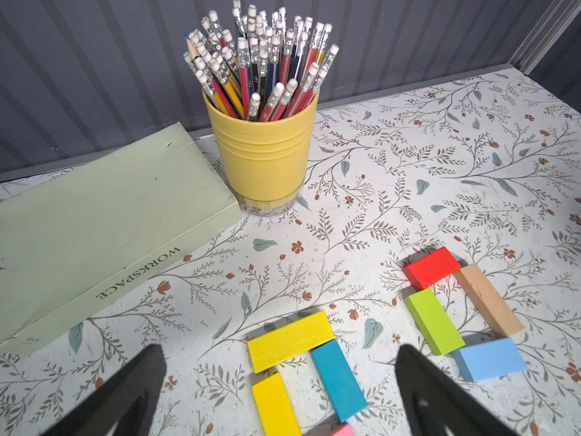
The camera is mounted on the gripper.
From where this photo was taken, how far away is point x=565, y=416?
(A) 0.250 m
(B) 0.614 m
(C) 0.392 m
(D) 0.963 m
-> (A)
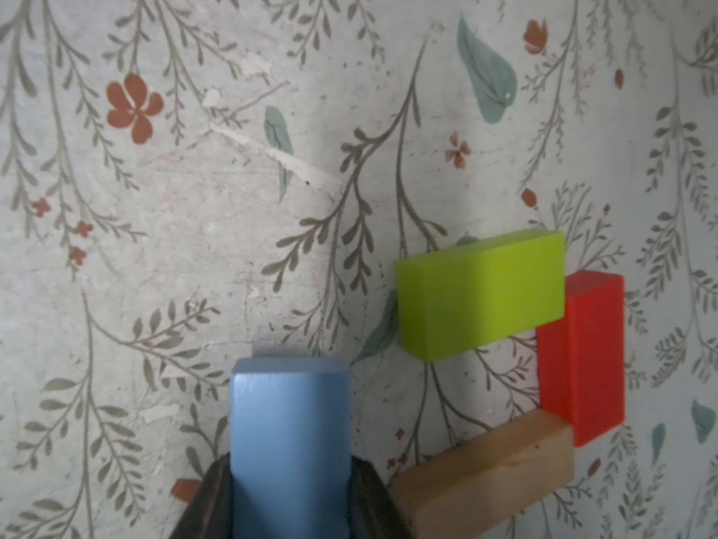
From where this photo was taken, how far away is point x=430, y=535?
(A) 0.063 m
(B) 0.126 m
(C) 0.031 m
-> (B)
